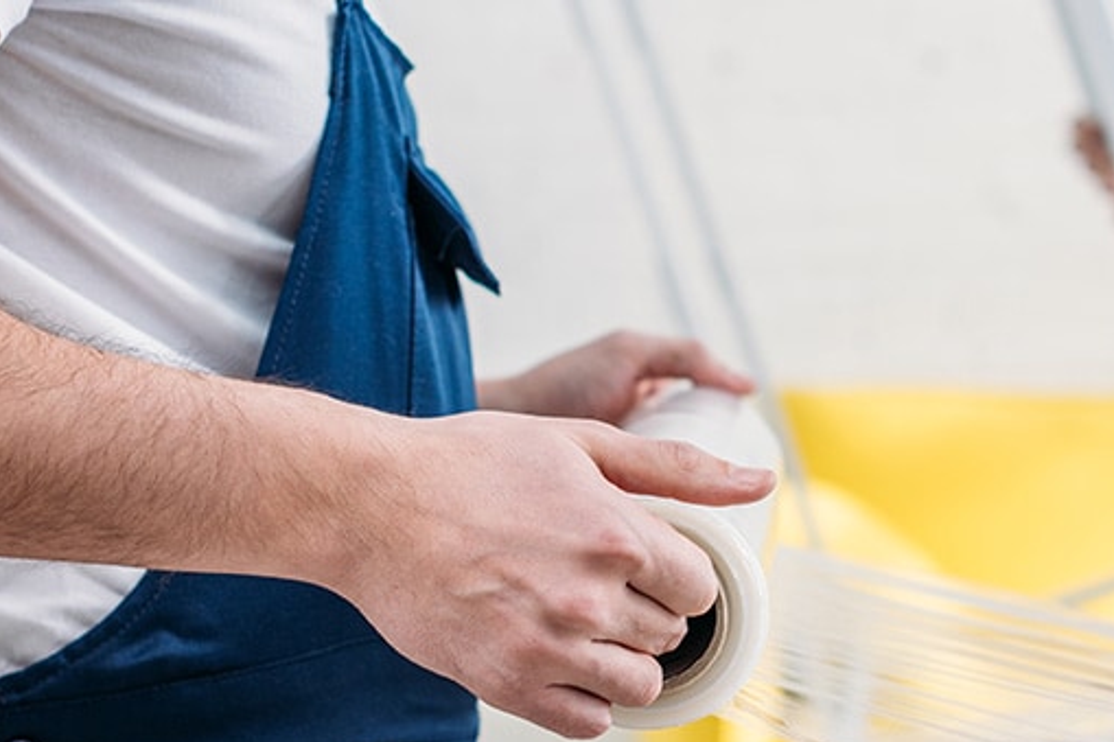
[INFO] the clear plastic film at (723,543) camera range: 78.1 centimeters
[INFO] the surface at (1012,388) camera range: 267.3 centimeters
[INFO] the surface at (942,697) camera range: 94.9 centimeters
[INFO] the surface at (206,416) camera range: 75.2 centimeters
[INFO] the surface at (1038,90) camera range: 256.8 centimeters
